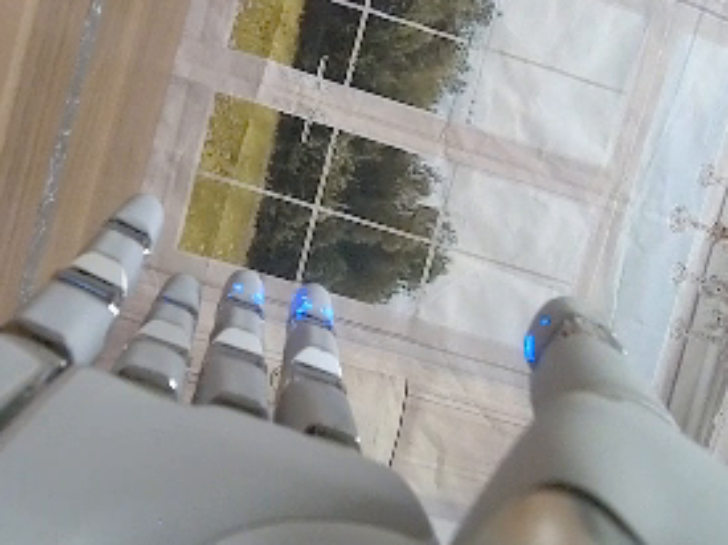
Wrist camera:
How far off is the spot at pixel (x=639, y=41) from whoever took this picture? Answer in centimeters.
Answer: 64.0
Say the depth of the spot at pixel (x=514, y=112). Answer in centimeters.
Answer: 62.2
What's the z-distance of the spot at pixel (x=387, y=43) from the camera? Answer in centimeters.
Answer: 59.6
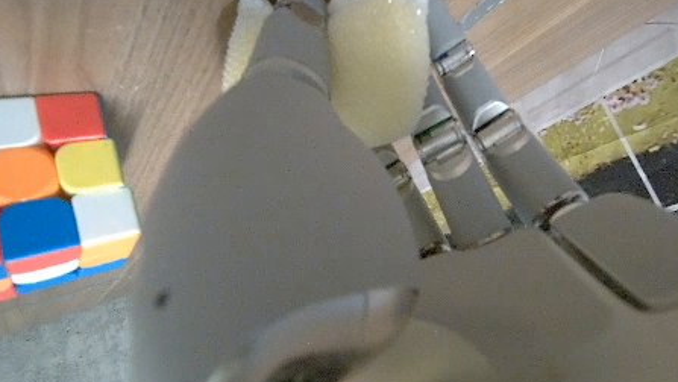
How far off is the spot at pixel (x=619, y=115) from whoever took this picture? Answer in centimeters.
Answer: 33.0
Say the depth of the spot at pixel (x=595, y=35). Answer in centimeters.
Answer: 28.6
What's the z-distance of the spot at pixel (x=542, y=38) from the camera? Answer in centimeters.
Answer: 24.9
